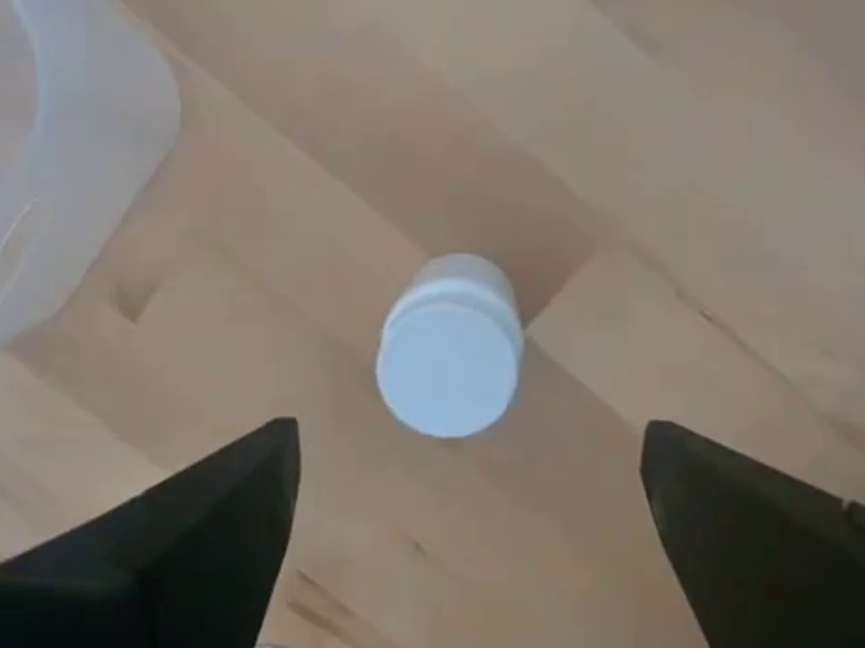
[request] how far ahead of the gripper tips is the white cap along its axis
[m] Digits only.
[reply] 0.047
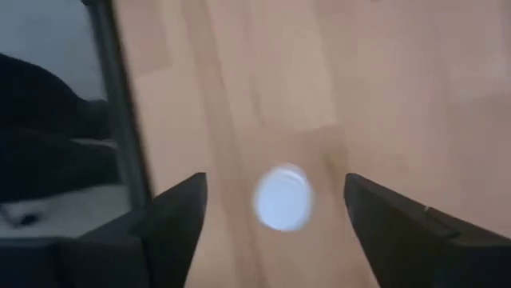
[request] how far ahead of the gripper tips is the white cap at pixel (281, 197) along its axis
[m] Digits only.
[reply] 0.064
